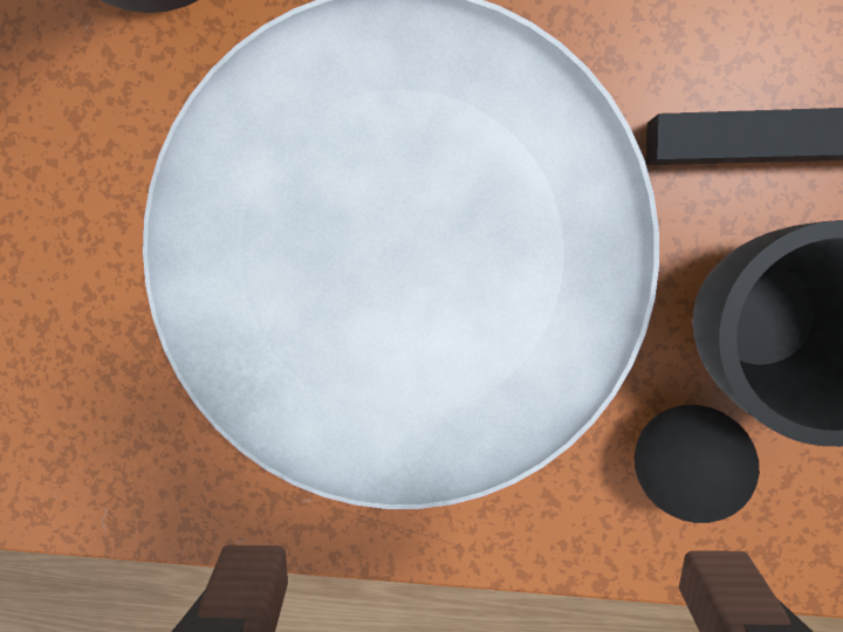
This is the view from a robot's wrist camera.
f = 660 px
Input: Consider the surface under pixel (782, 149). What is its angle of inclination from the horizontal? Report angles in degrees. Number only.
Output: 1
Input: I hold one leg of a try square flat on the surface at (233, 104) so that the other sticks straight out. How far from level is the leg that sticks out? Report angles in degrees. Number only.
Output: 57
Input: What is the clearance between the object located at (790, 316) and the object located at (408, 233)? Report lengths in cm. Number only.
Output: 1.3
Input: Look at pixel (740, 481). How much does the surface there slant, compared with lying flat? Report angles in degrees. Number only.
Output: 27
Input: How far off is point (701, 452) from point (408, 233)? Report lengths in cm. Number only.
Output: 12.6
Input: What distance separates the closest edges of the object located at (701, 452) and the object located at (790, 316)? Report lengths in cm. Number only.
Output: 0.7
